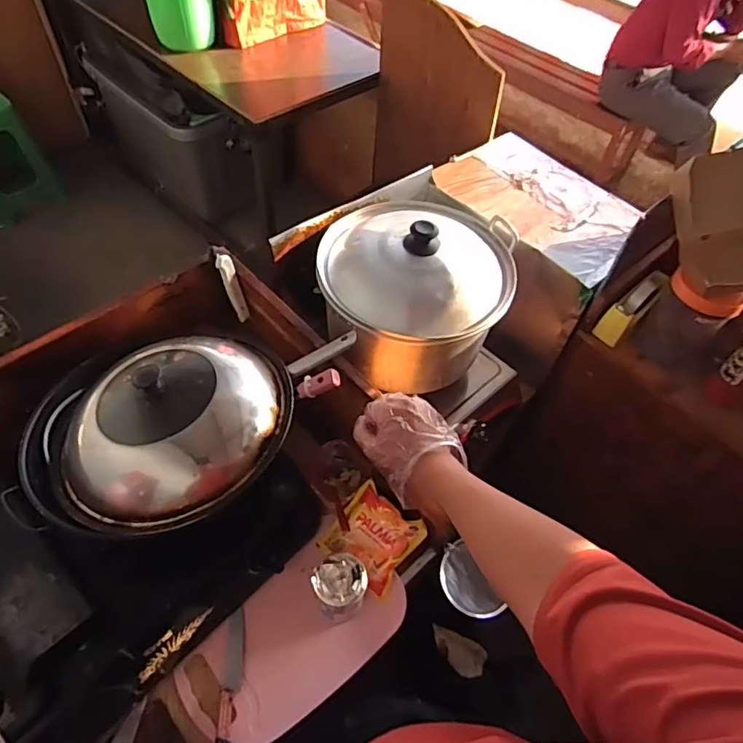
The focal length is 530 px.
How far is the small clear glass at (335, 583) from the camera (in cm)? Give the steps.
Edge pixels: (338, 553), (338, 622)
Actual span ≈ 10.1 cm
Span in pixels = 622 - 553 = 69 px
Distance from the camera = focal length * actual span / span in pixels = 530 * 10.1 / 69 = 77.6 cm
